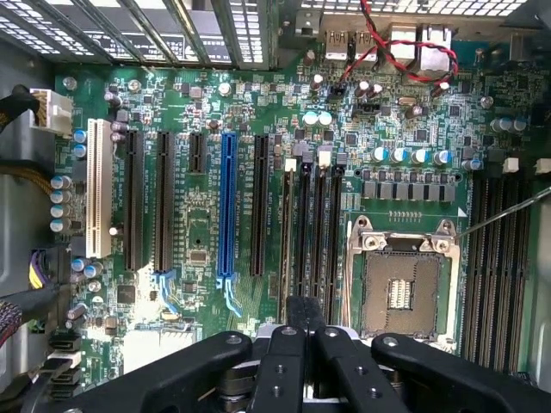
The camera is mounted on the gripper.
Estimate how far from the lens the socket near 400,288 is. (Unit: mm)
Looks like 224 mm.
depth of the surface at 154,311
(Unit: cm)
It's 22.4 cm away.
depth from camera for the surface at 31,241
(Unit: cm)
Close to 20.9 cm.
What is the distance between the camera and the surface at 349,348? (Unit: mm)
99 mm, roughly.
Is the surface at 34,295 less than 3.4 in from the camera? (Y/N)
N
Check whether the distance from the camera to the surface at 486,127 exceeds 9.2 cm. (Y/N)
Y
